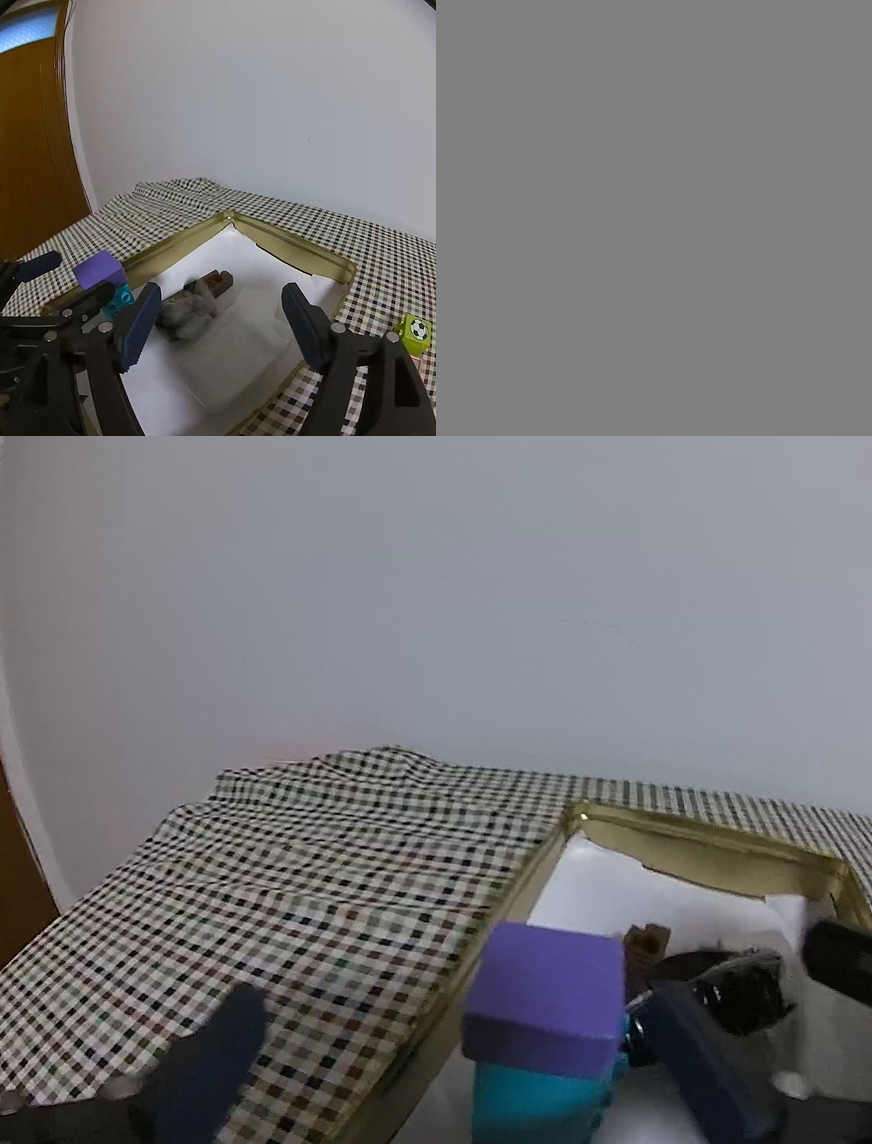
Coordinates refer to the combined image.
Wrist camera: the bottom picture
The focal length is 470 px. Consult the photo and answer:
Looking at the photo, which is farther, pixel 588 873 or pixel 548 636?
pixel 548 636

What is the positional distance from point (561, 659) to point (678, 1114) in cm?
38.4

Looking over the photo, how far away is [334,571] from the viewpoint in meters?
0.442

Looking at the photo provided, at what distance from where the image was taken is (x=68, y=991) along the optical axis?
19.1 cm

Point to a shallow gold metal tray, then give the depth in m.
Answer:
(707, 842), 0.245 m

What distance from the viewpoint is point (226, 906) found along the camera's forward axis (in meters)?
0.268

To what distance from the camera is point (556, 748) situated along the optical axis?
1.501 ft

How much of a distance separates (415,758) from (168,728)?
1.261 feet

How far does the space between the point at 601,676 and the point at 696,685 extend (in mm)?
94

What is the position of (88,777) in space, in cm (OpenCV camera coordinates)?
(-64.6, -4.6, 70.1)

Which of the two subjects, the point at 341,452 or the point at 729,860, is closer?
the point at 729,860

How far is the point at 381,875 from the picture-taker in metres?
0.295

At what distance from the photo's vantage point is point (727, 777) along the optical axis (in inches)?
16.09

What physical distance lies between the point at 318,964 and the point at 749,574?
1.519 ft

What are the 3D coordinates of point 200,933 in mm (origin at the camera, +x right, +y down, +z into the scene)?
(-141, 81, 245)

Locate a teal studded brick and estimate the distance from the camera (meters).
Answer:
(534, 1112), 0.104 meters

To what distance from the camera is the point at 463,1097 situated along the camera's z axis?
0.141 m

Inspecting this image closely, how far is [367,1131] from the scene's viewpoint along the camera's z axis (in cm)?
11.5

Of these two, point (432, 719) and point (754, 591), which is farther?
point (432, 719)
